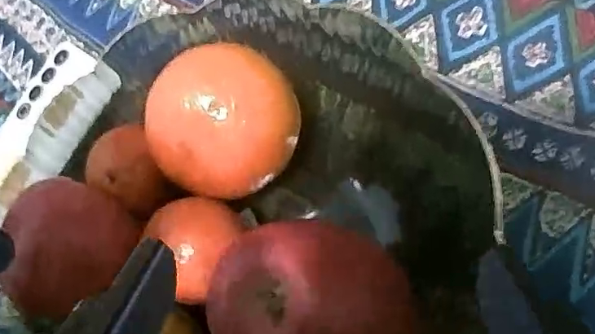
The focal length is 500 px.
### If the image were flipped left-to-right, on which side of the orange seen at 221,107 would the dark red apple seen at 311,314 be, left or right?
left

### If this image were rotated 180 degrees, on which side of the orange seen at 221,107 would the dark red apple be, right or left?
left

